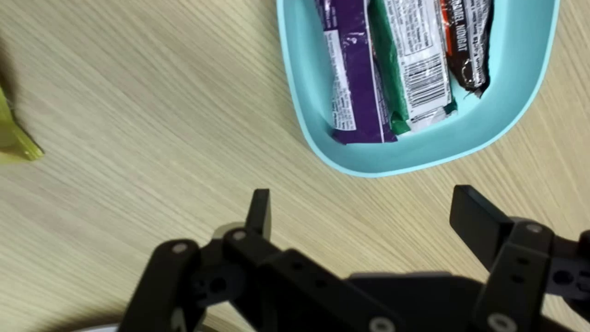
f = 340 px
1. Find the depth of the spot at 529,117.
0.289 m.
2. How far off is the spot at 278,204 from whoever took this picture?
0.281 m.
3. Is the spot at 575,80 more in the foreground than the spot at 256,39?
No.
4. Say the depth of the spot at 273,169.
0.266 m.
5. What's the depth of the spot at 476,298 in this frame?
0.083 m.
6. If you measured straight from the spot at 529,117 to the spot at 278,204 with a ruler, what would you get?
0.227 m.
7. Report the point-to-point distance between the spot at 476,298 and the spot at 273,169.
0.196 m.
